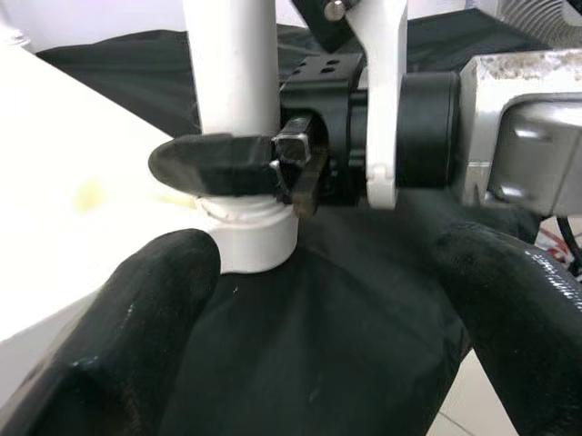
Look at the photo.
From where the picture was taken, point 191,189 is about 6.2 in away.
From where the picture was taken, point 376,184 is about 5.5 in away.
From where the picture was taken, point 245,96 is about 5.6 in away.
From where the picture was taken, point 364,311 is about 7.4 in away.
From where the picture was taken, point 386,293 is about 7.7 in away.
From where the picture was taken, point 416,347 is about 6.9 in away.
